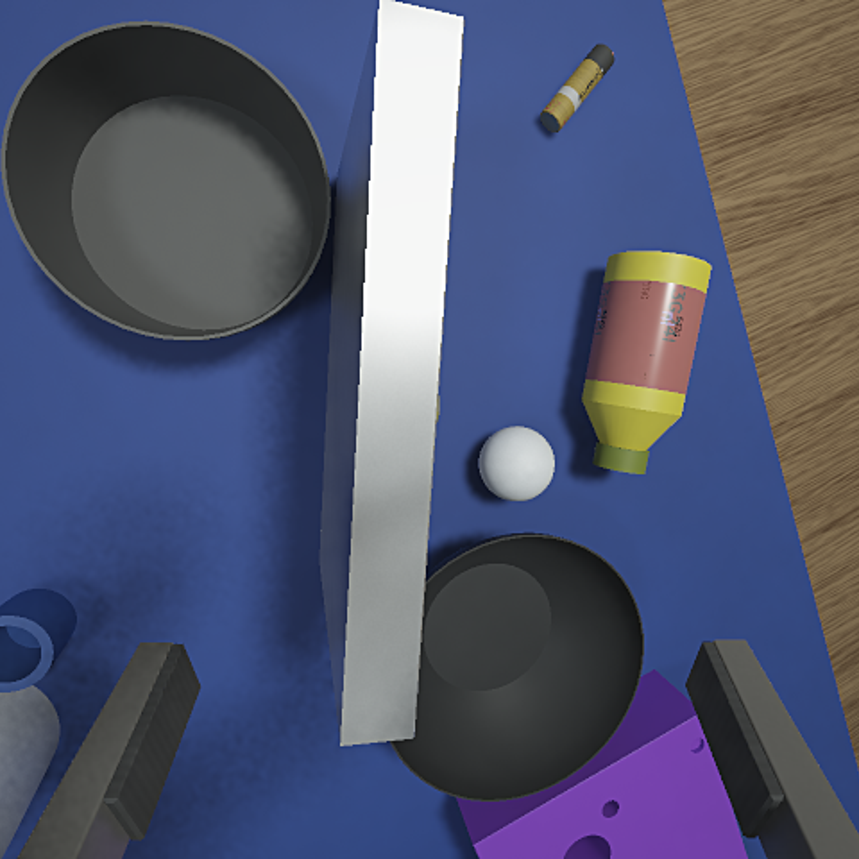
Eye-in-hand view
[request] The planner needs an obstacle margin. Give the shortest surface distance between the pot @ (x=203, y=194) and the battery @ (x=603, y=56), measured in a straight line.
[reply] 5.2 in
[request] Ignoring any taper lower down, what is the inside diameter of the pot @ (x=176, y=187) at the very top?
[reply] 4.8 in
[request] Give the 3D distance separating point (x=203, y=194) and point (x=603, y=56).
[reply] 9.0 in
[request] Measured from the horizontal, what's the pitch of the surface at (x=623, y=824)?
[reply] 0°
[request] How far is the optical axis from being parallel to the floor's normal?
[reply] 15°
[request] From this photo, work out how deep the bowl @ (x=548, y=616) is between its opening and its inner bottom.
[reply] 1.9 in
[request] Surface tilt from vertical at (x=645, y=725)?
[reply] 0°
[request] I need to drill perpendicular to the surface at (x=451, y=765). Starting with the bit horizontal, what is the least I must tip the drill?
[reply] 27°
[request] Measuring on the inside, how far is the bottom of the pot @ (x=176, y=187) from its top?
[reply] 2.1 in
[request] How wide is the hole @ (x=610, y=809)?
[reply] 0.5 in
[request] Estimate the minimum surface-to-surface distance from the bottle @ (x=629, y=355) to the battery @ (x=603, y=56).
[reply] 3.0 in
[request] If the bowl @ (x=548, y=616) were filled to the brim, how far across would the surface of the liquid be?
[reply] 5.9 in
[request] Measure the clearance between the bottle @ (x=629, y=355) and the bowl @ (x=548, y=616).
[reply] 1.8 in
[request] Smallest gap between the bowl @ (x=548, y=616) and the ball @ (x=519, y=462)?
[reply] 0.7 in
